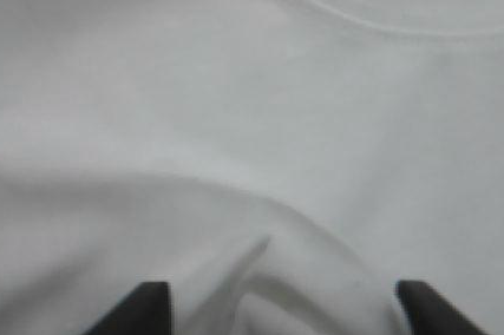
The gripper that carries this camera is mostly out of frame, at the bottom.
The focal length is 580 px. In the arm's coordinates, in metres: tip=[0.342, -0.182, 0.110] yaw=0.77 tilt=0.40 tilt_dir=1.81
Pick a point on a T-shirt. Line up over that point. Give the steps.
T-shirt: pixel (275, 116)
Where the gripper would land: (260, 286)
Error right in the picture ≈ 0.006 m
Error up in the picture ≈ 0.045 m
Picture right, in the arm's axes = (cos(yaw), sin(yaw)) = (cos(0.77), sin(0.77)) = (0.718, 0.696)
Picture up, in the arm's axes = (-sin(yaw), cos(yaw)) = (-0.696, 0.718)
Move = error right × picture right + error up × picture up = 0.006 × (0.718, 0.696) + 0.045 × (-0.696, 0.718) = (-0.027, 0.036) m
New position = tip + move = (0.342, -0.182) + (-0.027, 0.036) = (0.315, -0.146) m
Length of the move = √((-0.027)² + 0.036²) = 0.045 m
Lined up already (within 0.02 m)? 0.045 ≥ 0.02, so no
